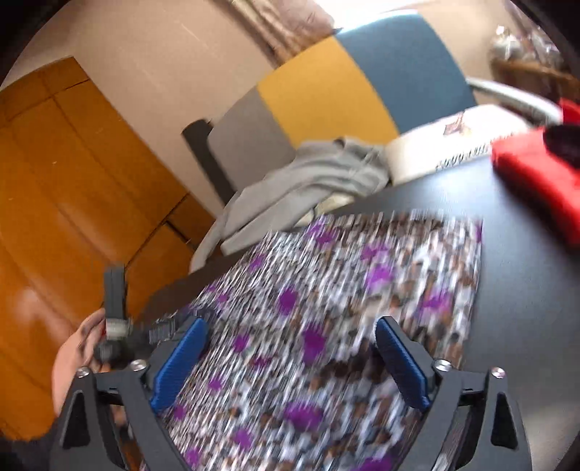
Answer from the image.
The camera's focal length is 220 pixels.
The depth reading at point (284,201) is 63.1 cm.
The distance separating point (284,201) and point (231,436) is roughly 57.7 cm.
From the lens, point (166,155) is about 123.2 cm away.
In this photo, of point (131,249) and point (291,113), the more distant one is point (131,249).
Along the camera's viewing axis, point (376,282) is 18.7 cm out.
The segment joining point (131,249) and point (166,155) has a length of 66.6 cm.
